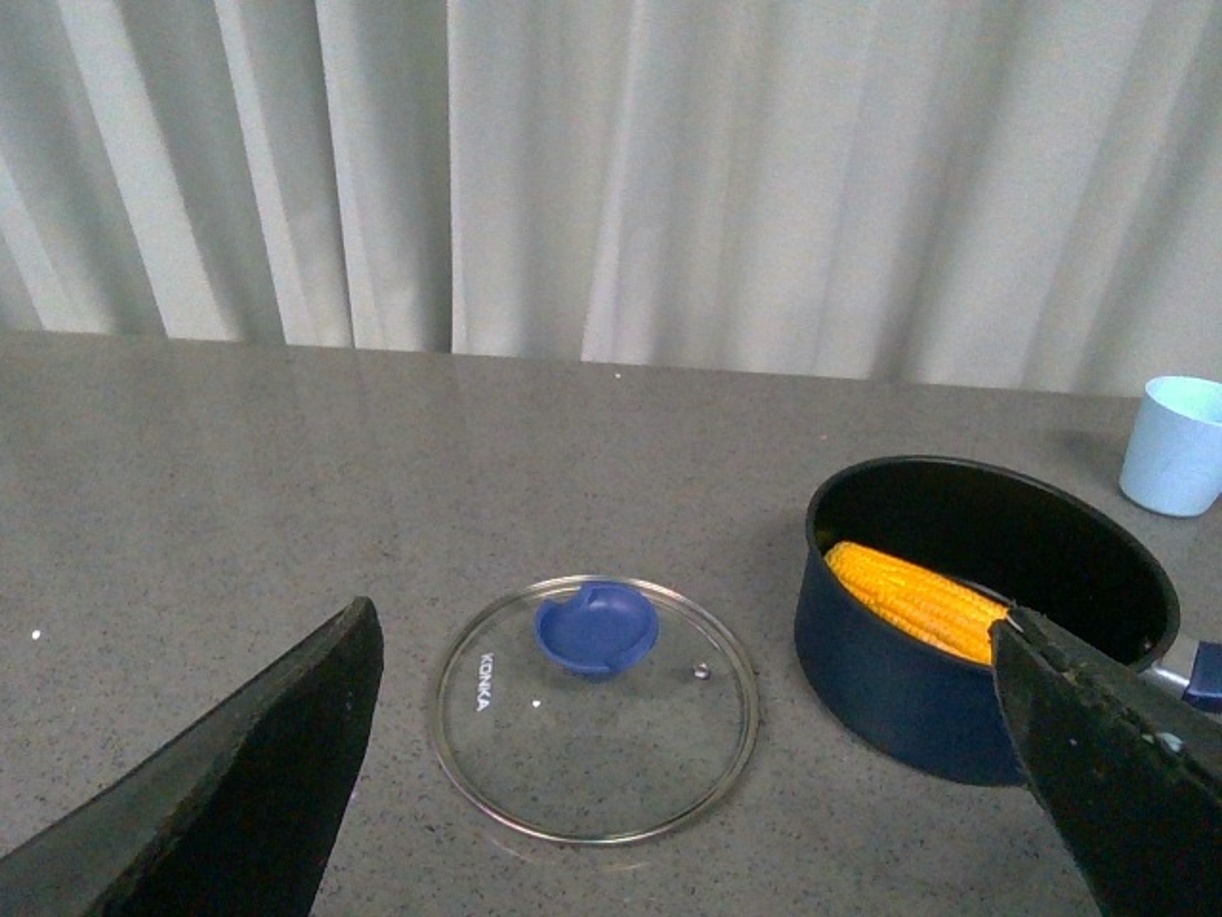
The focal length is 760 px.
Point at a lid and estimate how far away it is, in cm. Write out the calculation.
Location: (596, 711)
Edges: (432, 710), (757, 710)
Span in the image = 757 - 432 = 325 px
Physical span: about 16.4 cm
Distance from the camera = focal length * physical span / span in the image = 760 * 16.4 / 325 = 38.4 cm
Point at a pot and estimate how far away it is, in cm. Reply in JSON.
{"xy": [1012, 535], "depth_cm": 43.8}
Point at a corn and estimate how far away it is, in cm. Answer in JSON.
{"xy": [936, 610], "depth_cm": 36.9}
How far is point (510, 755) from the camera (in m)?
0.361
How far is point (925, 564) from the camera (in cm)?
47.4
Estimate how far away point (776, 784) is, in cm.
35.4
